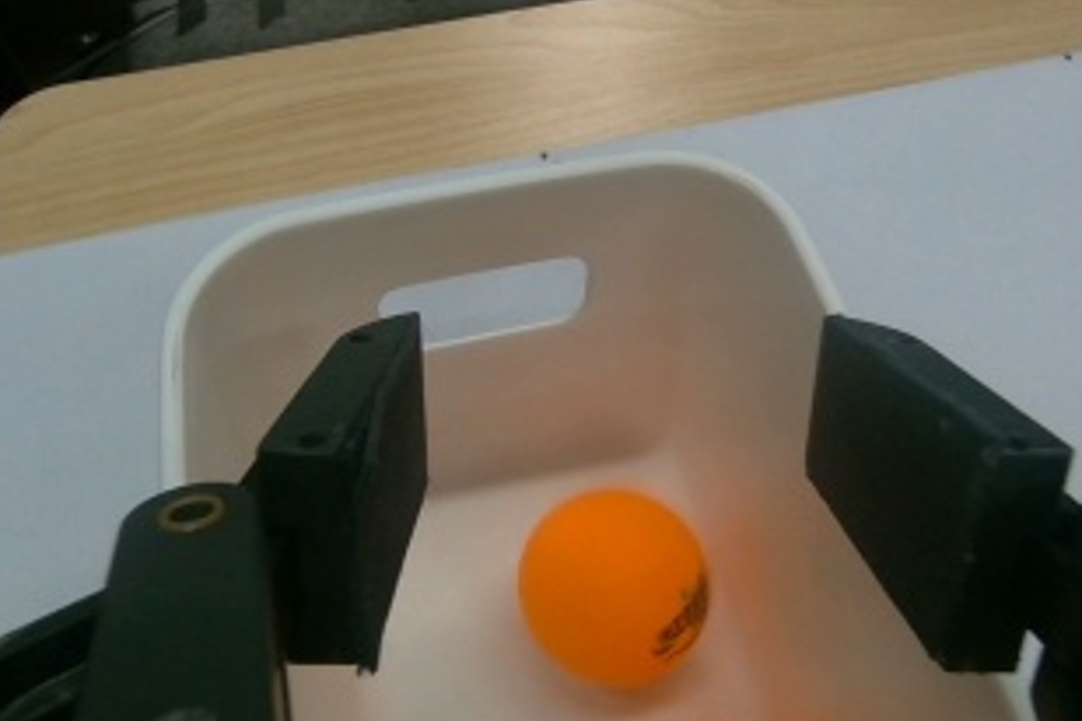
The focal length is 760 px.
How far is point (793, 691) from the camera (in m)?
0.158
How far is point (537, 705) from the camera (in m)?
0.174
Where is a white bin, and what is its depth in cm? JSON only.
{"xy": [642, 390], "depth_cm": 18.0}
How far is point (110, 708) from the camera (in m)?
0.047
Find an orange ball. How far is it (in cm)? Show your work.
Pixel: (611, 572)
Opposite edges: (612, 491), (612, 684)
Size in pixels = 684 - 491 = 193 px
Real size ≈ 3.9 cm
Depth = focal length · real size / size in pixels = 760 · 3.9 / 193 = 15.4 cm
